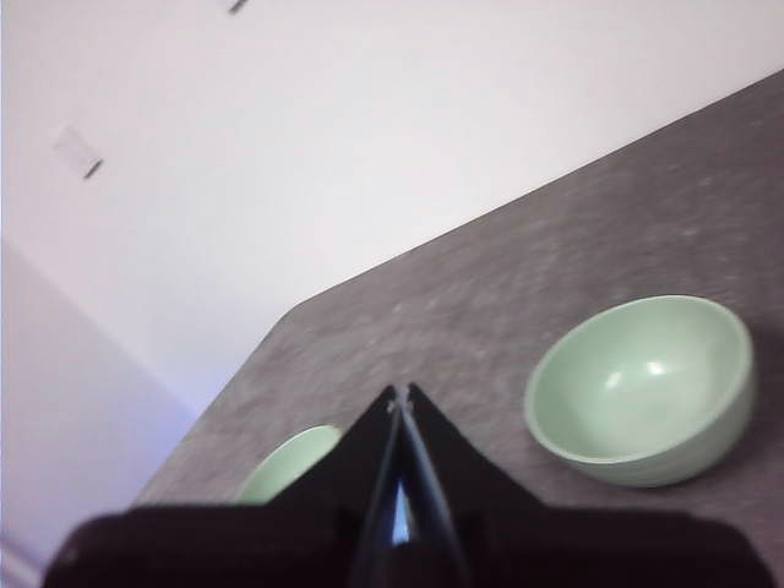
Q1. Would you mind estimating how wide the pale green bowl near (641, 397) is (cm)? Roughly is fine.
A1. 14 centimeters

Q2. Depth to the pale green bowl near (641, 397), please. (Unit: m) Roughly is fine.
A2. 0.39 meters

